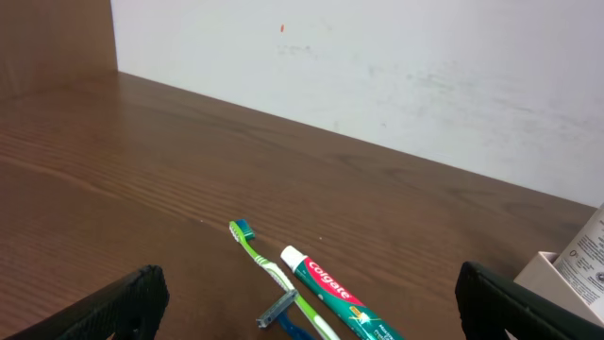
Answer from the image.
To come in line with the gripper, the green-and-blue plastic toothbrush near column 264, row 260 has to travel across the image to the right.
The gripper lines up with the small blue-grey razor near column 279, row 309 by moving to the left.
